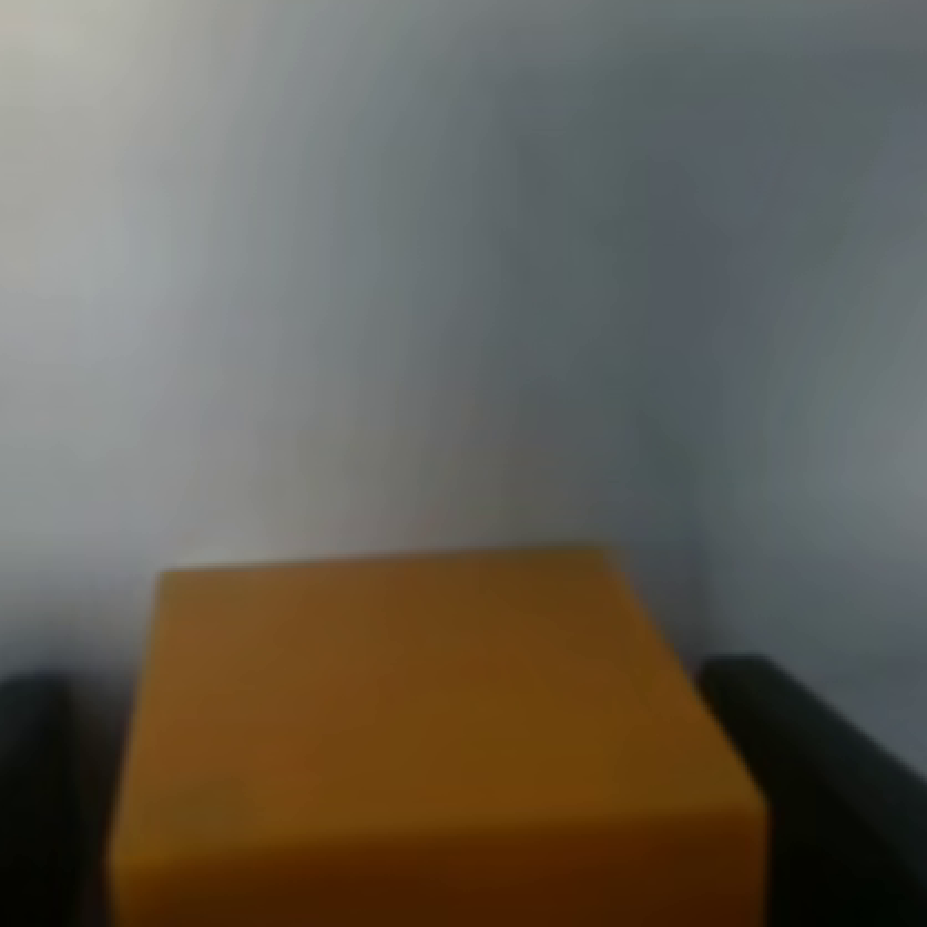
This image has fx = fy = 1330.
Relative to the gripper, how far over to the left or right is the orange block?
right: 0.5 cm
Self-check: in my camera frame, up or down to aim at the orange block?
up
